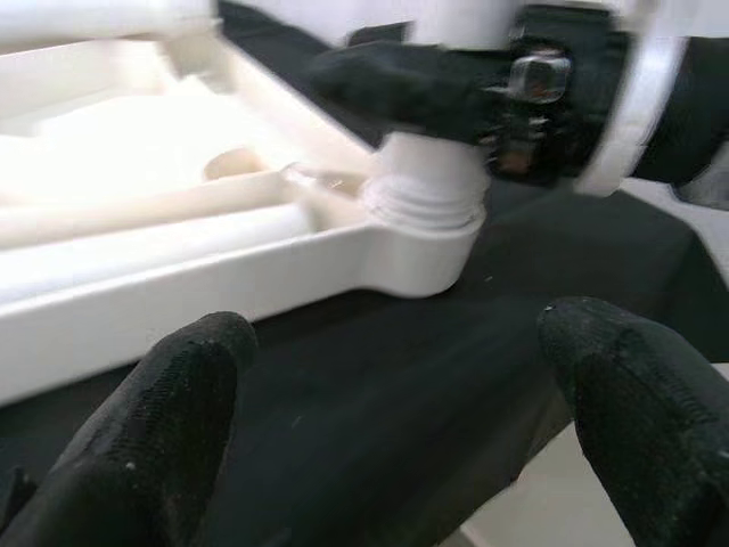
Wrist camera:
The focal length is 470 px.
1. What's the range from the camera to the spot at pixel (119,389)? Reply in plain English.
Close to 0.070 meters.
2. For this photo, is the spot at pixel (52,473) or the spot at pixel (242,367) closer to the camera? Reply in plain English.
Looks like the spot at pixel (52,473).
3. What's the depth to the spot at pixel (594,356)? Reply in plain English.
Close to 0.071 meters.
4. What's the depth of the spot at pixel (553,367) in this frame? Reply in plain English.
Depth: 0.087 meters.
